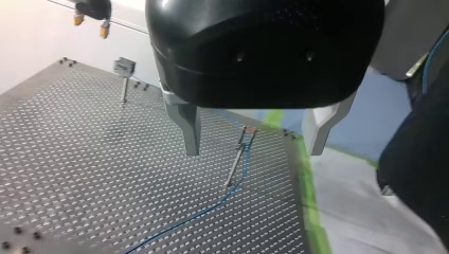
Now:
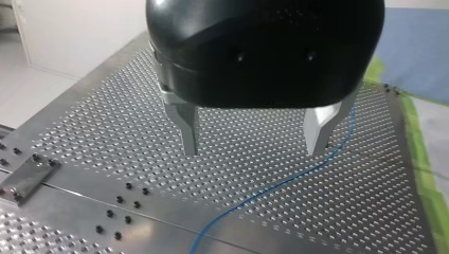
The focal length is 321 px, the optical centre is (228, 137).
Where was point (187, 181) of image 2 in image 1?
[86, 223]
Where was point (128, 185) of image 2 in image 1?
[17, 229]
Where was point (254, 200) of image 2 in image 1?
[155, 241]
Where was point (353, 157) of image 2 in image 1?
[251, 195]
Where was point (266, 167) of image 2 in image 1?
[171, 206]
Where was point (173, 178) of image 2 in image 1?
[69, 220]
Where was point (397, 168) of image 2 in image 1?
[289, 205]
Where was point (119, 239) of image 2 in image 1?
out of view
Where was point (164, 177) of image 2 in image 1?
[60, 219]
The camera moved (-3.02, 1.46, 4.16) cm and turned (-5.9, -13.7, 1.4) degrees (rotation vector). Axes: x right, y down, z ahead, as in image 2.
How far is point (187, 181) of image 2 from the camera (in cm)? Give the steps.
Same point in image 1: (86, 223)
Lens distortion: small
Corrected for the turn = (86, 223) rotated by (5.9, 13.7, -1.4) degrees = (174, 186)
Parallax in x = 174 - 187 = -13 px
Pixels from centre = 174 - 228 = -54 px
Depth = (focal length * move right - pixels from centre * move ahead) / parallax = (321 * (-3.02) - (-54) * 4.16) / (-13) = (-969.42 - (-224.64)) / (-13) = -744.78 / (-13) = 57.3 cm
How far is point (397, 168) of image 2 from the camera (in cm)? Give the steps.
Same point in image 1: (289, 205)
Lens distortion: small
Corrected for the turn = (289, 205) rotated by (5.9, 13.7, -1.4) degrees = (374, 172)
Parallax in x = 374 - 397 = -23 px
Pixels from centre = 374 - 228 = 146 px
Depth = (focal length * move right - pixels from centre * move ahead) / parallax = (321 * (-3.02) - 146 * 4.16) / (-23) = (-969.42 - 607.36) / (-23) = -1576.78 / (-23) = 68.6 cm
